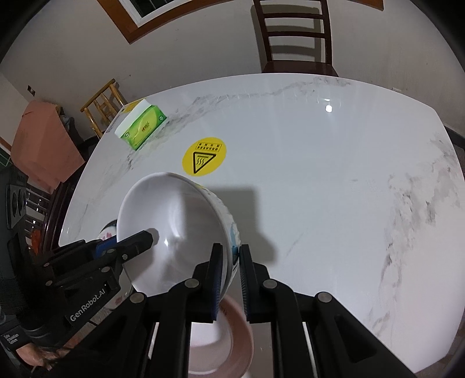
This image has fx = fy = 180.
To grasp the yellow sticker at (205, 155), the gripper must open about 98mm.
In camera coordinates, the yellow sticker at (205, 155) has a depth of 352mm.
